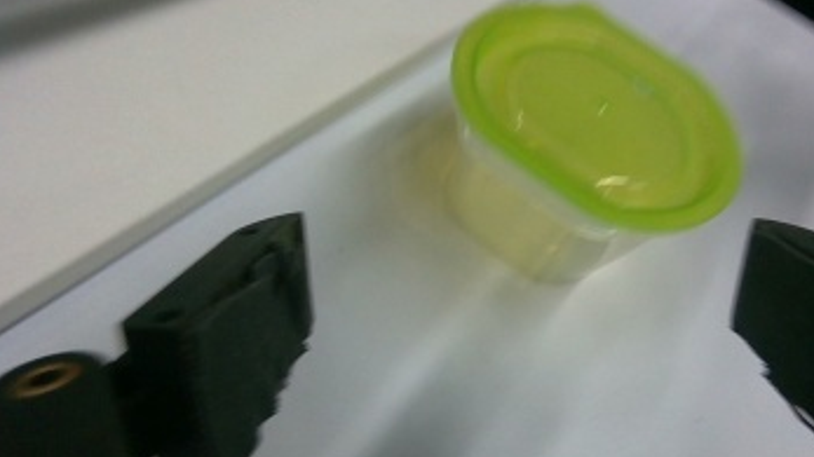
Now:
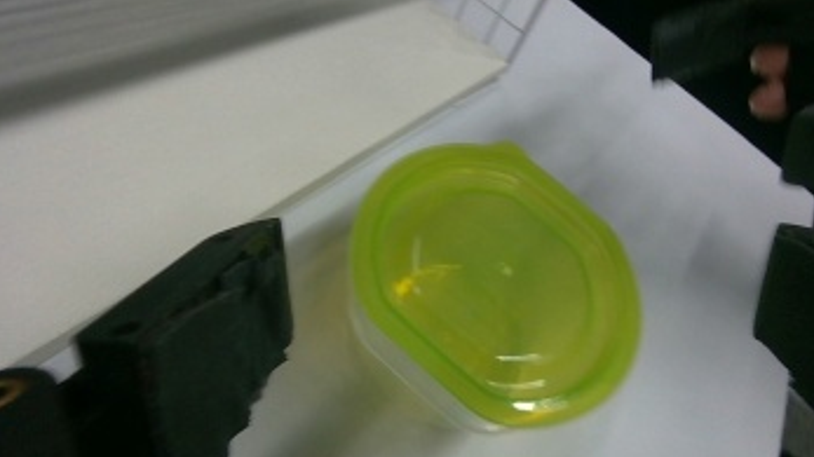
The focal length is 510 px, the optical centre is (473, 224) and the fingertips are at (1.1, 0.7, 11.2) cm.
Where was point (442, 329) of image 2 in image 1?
[553, 155]
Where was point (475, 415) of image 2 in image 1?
[597, 220]
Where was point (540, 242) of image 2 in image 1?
[627, 89]
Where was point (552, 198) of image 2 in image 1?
[633, 48]
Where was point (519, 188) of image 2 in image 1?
[600, 42]
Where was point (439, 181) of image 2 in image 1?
[522, 34]
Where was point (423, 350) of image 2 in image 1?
[537, 162]
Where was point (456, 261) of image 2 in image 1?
[550, 107]
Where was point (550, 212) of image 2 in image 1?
[633, 63]
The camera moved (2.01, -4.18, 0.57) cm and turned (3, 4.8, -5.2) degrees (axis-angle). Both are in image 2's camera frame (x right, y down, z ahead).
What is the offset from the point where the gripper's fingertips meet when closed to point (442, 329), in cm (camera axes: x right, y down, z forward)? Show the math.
In image 1: (553, 155)
Lens distortion: small
Without the rotation = (553, 155) rotated by (-3, -4.8, 5.2) degrees = (514, 188)
Parallax in y = 188 - 329 = -141 px
Pixels from centre = 188 - 224 = -36 px
Depth = (focal length * move down - pixels from centre * move ahead) / parallax = (510 * (-4.18) - (-36) * 0.57) / (-141) = (-2131.8 - (-20.52)) / (-141) = -2111.28 / (-141) = 15.0 cm
Right of the camera = (x - centre x) * depth / focal length = (442 - 473) * 15.0 / 510 = -0.9 cm
Down from the camera = (y - centre y) * depth / focal length = (329 - 224) * 15.0 / 510 = 3.1 cm
From the fingertips = (right, down, depth) - fingertips = (-0.9, 3.1, 15.0) - (1.1, 0.7, 11.2) = (-2.0, 2.4, 3.8) cm
If I closed now, would that point be between the fingertips? no
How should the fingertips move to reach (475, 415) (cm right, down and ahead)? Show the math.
In image 1: (597, 220)
Lens distortion: small
Without the rotation = (597, 220) rotated by (-3, -4.8, 5.2) degrees = (551, 256)
Parallax in y = 256 - 415 = -159 px
Pixels from centre = 256 - 224 = 32 px
Depth = (focal length * move down - pixels from centre * move ahead) / parallax = (510 * (-4.18) - 32 * 0.57) / (-159) = (-2131.8 - 18.24) / (-159) = -2150.04 / (-159) = 13.5 cm
Right of the camera = (x - centre x) * depth / focal length = (475 - 473) * 13.5 / 510 = 0.1 cm
Down from the camera = (y - centre y) * depth / focal length = (415 - 224) * 13.5 / 510 = 5.1 cm
From the fingertips = (right, down, depth) - fingertips = (0.1, 5.1, 13.5) - (1.1, 0.7, 11.2) = (-1.0, 4.4, 2.3) cm
If I closed now, would that point be between the fingertips? no
